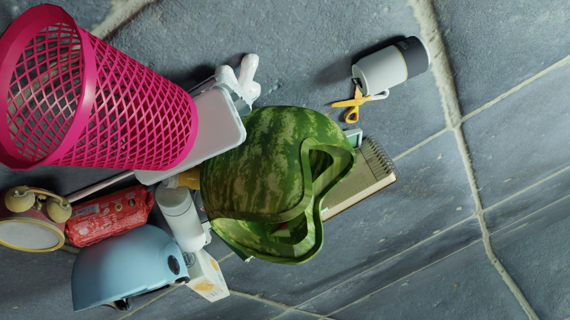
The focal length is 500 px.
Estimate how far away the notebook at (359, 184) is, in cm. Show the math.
Opposite edges: (320, 214), (397, 171)
Real size parallel to the image plane ≈ 17.8 cm
Size in the image = √((397 - 320)² + (214 - 171)²) = 88 px
Distance = focal length × real size / size in the image = 500 × 17.8 / 88 = 101.1 cm
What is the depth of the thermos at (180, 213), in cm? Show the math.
Opposite edges: (161, 183), (195, 252)
Real size parallel to the image plane ≈ 15.9 cm
Size in the image = √((195 - 161)² + (252 - 183)²) = 77 px
Distance = focal length × real size / size in the image = 500 × 15.9 / 77 = 103.2 cm
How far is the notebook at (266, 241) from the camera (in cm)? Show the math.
Opposite edges: (216, 233), (321, 222)
Real size parallel to the image plane ≈ 21.4 cm
Size in the image = √((321 - 216)² + (233 - 222)²) = 106 px
Distance = focal length × real size / size in the image = 500 × 21.4 / 106 = 100.9 cm
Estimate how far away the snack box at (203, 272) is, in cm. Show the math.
Opposite edges: (193, 252), (212, 302)
Real size parallel to the image plane ≈ 13.5 cm
Size in the image = √((212 - 193)² + (302 - 252)²) = 53 px
Distance = focal length × real size / size in the image = 500 × 13.5 / 53 = 127.4 cm
